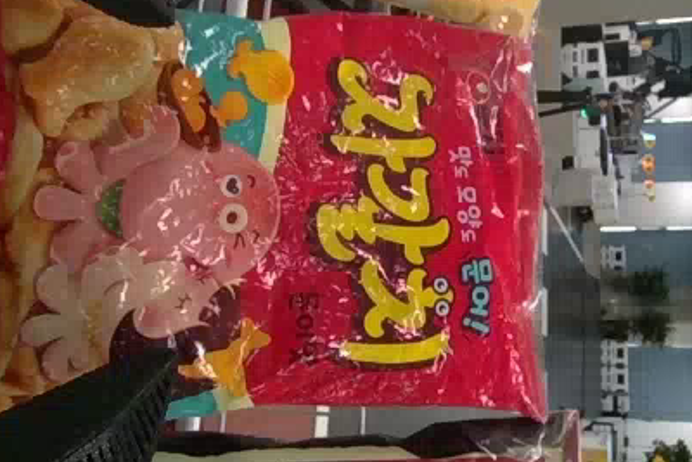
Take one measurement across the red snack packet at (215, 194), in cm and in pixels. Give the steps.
Actual size ≈ 14.6 cm
Edge pixels: (213, 15), (219, 409)
Size in the image = √((219 - 213)² + (409 - 15)²) = 394 px
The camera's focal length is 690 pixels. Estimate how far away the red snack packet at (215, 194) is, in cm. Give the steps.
Distance from the camera = focal length × actual size / size in the image = 690 × 14.6 / 394 = 25.6 cm
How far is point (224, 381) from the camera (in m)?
0.238
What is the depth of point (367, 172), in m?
0.271
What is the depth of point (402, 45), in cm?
29.2
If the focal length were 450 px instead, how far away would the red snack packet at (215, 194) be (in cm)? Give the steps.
Distance from the camera = focal length × actual size / size in the image = 450 × 14.6 / 394 = 16.7 cm
